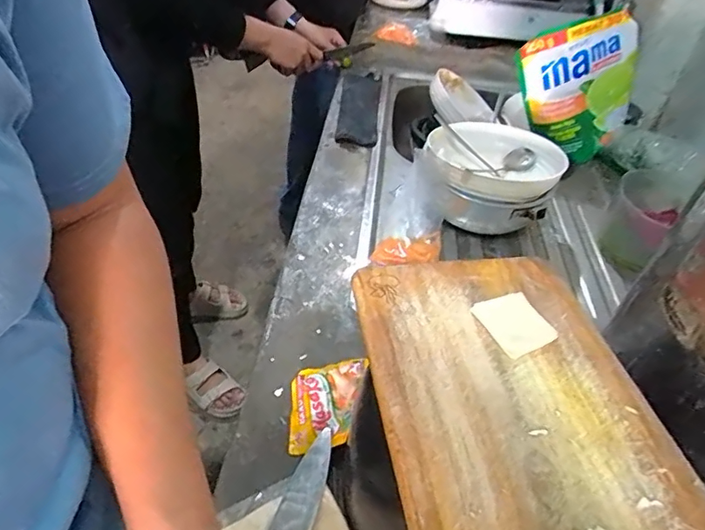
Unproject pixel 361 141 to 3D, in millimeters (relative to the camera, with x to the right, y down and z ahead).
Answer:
(16, -223, 911)

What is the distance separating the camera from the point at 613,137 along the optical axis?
870 mm

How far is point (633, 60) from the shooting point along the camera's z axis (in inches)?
33.40

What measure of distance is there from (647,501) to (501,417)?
0.293ft

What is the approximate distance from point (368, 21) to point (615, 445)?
1399 mm

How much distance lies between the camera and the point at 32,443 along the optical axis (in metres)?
0.234

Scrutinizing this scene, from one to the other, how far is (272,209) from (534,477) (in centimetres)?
182.0

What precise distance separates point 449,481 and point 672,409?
200mm

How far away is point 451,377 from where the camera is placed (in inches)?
13.95

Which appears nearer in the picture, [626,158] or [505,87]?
[626,158]

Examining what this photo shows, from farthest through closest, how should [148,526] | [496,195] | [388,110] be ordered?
1. [388,110]
2. [496,195]
3. [148,526]

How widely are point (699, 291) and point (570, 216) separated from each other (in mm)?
424

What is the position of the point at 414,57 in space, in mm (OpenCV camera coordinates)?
(155, -520, 1252)

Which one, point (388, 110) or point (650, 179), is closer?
point (650, 179)

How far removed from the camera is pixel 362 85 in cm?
105.0

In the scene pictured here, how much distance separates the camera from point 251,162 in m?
2.188

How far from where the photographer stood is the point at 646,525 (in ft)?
0.964

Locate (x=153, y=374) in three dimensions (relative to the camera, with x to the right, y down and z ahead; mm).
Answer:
(-114, 62, 288)

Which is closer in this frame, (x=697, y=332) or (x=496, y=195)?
(x=697, y=332)

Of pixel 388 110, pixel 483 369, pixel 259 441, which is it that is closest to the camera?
pixel 483 369

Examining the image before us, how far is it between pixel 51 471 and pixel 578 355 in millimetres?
338

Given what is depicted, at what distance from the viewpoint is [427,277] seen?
423 millimetres

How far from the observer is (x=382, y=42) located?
1312 millimetres
